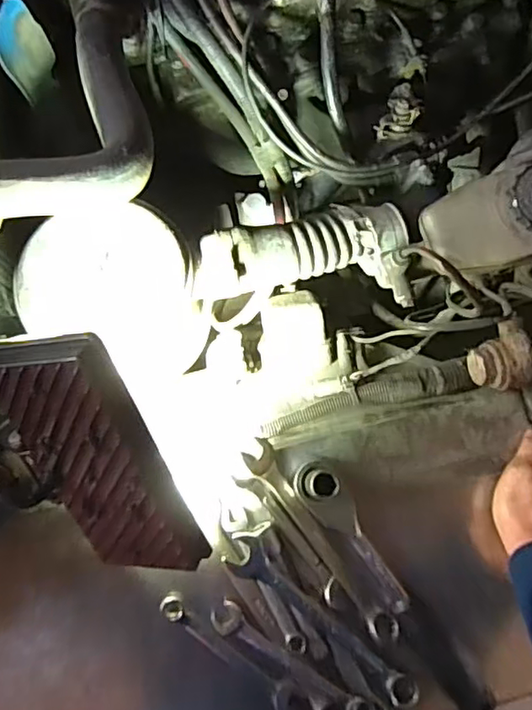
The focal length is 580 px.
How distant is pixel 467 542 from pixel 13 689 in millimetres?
427

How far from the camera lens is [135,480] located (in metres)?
0.420

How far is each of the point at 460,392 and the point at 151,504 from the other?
311 millimetres

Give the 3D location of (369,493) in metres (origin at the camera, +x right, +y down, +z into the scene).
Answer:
(0.093, 0.123, 0.563)

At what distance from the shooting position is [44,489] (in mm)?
449

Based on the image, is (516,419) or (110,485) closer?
(110,485)

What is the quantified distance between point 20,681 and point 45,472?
0.698 feet

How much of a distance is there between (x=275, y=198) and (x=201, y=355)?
189mm

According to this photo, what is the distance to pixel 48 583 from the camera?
1.729 ft

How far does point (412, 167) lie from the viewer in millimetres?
596

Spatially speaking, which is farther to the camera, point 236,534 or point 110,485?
point 236,534

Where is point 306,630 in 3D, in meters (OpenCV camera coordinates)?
(0.031, 0.230, 0.527)

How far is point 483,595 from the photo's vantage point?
578 millimetres

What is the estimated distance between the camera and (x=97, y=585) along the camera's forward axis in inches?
20.98

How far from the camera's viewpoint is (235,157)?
28.28 inches

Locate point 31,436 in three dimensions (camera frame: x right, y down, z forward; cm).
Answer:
(-17.4, 5.6, 42.8)

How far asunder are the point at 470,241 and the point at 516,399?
182 mm

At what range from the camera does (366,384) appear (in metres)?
0.580

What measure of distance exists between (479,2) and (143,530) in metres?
0.693

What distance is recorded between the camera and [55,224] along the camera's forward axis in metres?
0.495
